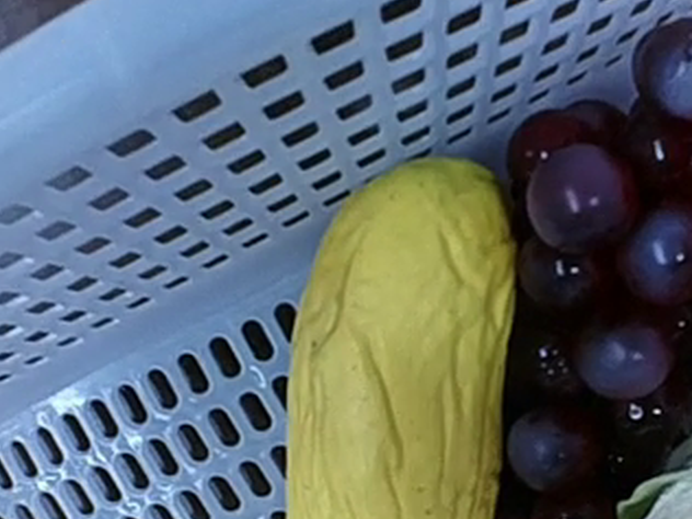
What's the distance from my viewpoint to the spot at pixel 686,125 in cm? No need to be exact.
The camera is 13 cm from the spot at pixel 686,125.
At what distance from the camera does the spot at pixel 180,20 appear in cm? No need to be exact.
Looks like 8 cm.
What is the distance between the spot at pixel 666,31 and the spot at pixel 305,355, measured point to point in cm? No need to be exact.
About 9 cm apart.
Tell me: the spot at pixel 414,77 or the spot at pixel 305,355, which is nearer the camera?
the spot at pixel 414,77
What depth would a depth sensor at the camera report for the spot at pixel 379,259 in cm? No need to be exact.
Roughly 14 cm.
